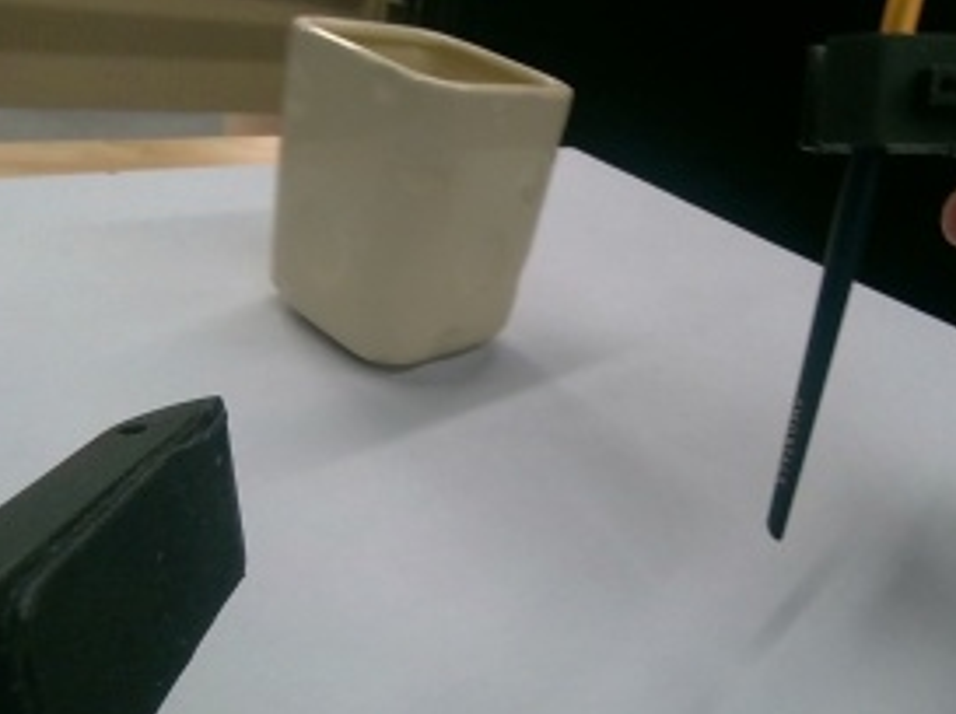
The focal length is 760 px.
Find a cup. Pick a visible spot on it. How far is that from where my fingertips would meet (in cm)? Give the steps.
Where the fingertips would meet: at (603, 430), depth ≈ 11.2 cm
Cup: at (425, 124), depth ≈ 23.8 cm
Forward = object depth − fingertip depth = 23.8 − 11.2 = 12.6 cm
Right of the fingertips ≈ -4.5 cm
Down from the fingertips ≈ -9.4 cm
Distance = √(forward² + right² + down²) = √(12.6² + (-4.5)² + (-9.4)²) = 16.4 cm
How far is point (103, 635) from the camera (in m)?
0.066
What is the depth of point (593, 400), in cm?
32.0
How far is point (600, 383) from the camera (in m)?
0.333
